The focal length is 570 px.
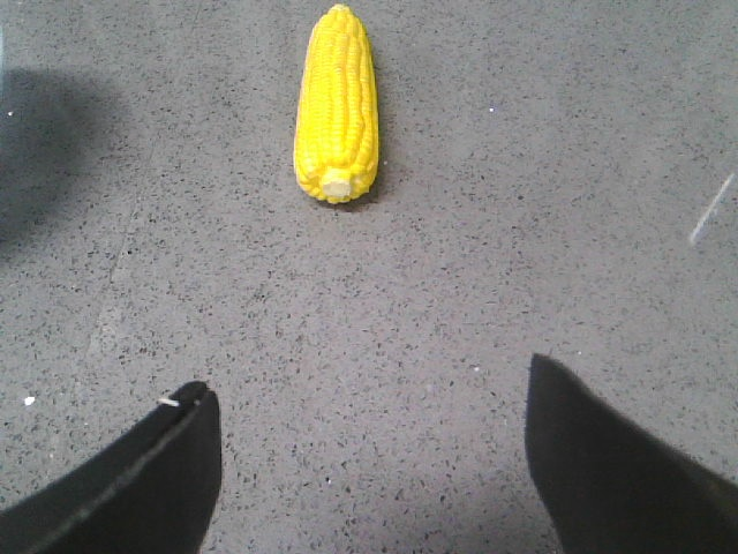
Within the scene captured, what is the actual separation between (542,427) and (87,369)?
0.821ft

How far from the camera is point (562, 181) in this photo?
35.5 centimetres

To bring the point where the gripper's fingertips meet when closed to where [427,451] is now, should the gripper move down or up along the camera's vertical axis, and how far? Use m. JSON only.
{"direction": "down", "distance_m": 0.054}

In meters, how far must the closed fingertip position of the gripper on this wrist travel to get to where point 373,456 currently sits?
0.15

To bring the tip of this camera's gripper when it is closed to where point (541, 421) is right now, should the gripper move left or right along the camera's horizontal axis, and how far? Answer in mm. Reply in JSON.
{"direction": "right", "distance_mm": 31}

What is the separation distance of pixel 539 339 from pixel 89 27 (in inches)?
16.40

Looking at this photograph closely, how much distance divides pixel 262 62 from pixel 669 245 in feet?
1.00

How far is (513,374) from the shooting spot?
282 millimetres

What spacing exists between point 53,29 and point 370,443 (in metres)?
0.41

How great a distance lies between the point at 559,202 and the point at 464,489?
18.2cm

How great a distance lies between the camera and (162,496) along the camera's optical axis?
0.287 ft

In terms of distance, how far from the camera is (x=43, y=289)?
0.32 meters

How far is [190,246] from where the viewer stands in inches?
13.02

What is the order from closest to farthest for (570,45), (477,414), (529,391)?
(529,391)
(477,414)
(570,45)

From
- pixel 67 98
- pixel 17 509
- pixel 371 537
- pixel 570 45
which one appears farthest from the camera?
pixel 570 45

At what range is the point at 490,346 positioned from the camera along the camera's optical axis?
0.954ft

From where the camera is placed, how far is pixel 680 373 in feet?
0.92

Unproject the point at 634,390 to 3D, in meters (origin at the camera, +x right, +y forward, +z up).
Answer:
(0.130, 0.276, -0.061)

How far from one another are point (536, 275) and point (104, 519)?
10.93 inches

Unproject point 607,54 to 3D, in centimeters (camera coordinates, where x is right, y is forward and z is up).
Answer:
(18.1, 42.8, 15.6)

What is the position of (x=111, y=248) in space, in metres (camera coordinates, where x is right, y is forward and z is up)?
(-0.147, 0.330, 0.009)

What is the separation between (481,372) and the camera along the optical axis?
0.928ft

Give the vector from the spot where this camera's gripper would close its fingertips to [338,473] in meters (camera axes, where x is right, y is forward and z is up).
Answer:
(-0.015, 0.140, -0.063)

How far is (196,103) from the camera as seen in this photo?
0.40m

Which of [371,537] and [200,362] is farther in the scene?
[200,362]

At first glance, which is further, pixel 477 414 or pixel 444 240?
pixel 444 240
